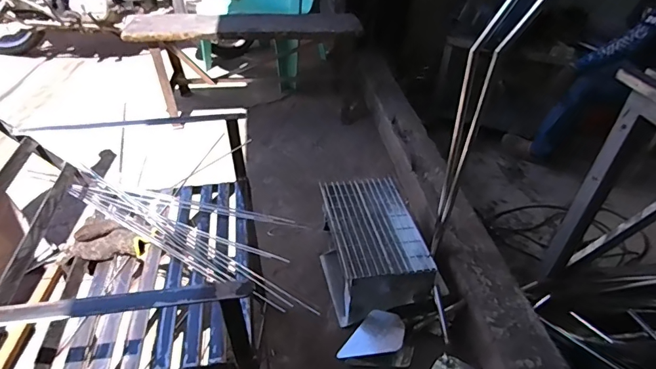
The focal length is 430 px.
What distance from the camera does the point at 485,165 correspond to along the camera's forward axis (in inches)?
87.48

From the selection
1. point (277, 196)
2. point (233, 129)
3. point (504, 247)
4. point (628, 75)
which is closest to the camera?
point (233, 129)

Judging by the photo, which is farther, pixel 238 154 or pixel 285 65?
pixel 285 65

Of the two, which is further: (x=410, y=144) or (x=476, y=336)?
(x=410, y=144)

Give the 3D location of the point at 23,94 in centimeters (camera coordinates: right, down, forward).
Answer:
(-152.7, -45.0, 216.1)

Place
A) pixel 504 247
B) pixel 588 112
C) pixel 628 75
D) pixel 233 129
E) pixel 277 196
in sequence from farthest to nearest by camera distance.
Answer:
pixel 588 112 → pixel 504 247 → pixel 277 196 → pixel 628 75 → pixel 233 129

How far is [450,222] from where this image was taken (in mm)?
1303

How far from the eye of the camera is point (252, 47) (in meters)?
2.609

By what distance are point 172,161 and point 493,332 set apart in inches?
56.73

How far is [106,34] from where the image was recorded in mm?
2442

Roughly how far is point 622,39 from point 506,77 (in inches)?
20.66

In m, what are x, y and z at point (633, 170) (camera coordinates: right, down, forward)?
(1.490, -0.069, 2.099)

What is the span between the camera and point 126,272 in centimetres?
72.4

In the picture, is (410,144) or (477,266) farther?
(410,144)

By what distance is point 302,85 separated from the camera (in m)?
2.124

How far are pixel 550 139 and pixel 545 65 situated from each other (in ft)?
1.177

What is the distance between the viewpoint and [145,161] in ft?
5.938

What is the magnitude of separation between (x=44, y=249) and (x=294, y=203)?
2.467 feet

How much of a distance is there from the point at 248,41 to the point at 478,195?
5.231 feet

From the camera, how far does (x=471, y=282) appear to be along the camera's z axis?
3.733ft

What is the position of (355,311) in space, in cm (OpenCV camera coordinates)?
(7.0, 32.6, 110.6)

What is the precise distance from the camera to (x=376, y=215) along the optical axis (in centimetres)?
124.8

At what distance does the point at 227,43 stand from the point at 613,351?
2.306m
